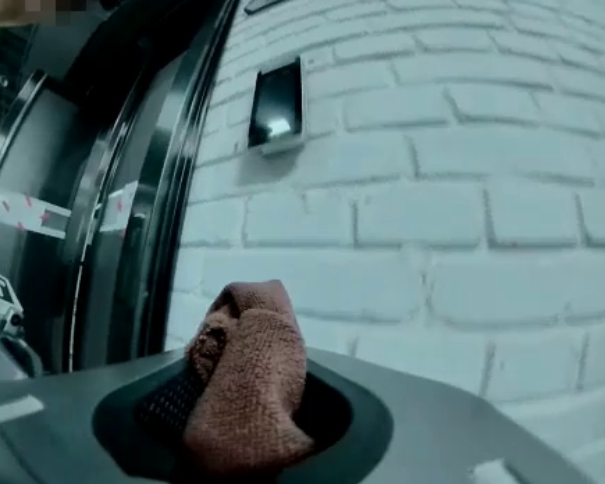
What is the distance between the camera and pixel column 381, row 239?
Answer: about 19.5 cm
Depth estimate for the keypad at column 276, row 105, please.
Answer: about 23.4 cm
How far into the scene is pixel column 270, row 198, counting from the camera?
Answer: about 23.8 cm
